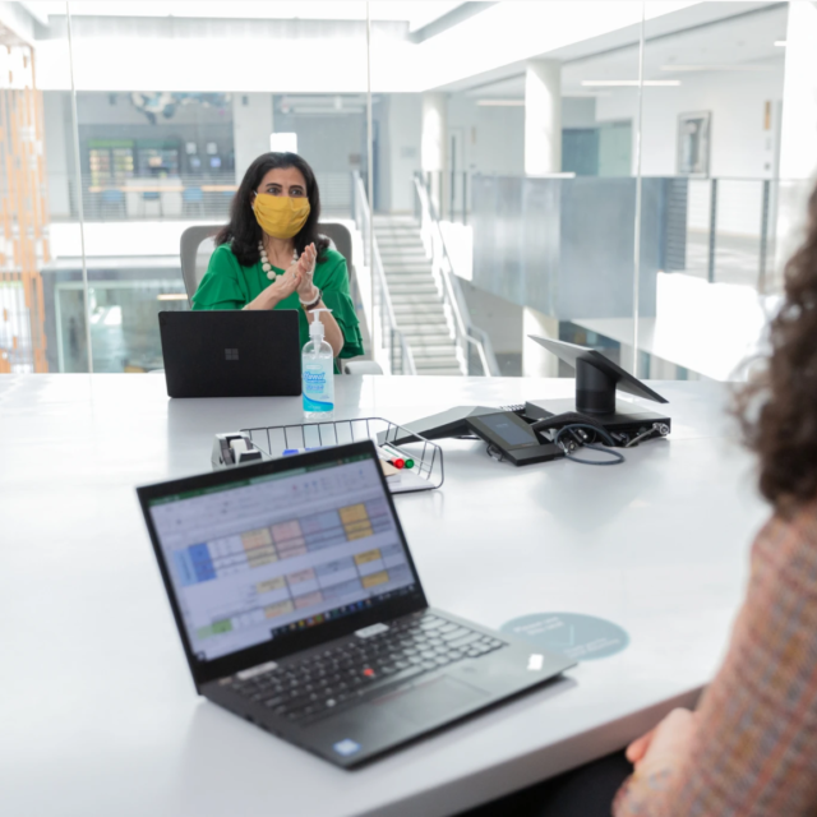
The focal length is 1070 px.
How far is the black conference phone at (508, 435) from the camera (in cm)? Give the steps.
Edges: (465, 419), (563, 455)
Actual size across the view ≈ 21.1 cm
Size in the image = √((563 - 465)² + (455 - 419)²) = 104 px
Depth = focal length · actual size / size in the image = 1070 · 21.1 / 104 = 217.1 cm
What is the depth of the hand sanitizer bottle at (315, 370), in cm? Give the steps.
Edges: (316, 308), (318, 418)
Actual size across the view ≈ 25.8 cm
Size in the image = √((318 - 316)² + (418 - 308)²) = 110 px
Depth = focal length · actual size / size in the image = 1070 · 25.8 / 110 = 251.0 cm
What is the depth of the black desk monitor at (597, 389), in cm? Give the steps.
Edges: (526, 403), (669, 424)
Actual size across the view ≈ 30.9 cm
Size in the image = √((669 - 526)² + (424 - 403)²) = 145 px
Depth = focal length · actual size / size in the image = 1070 · 30.9 / 145 = 228.0 cm
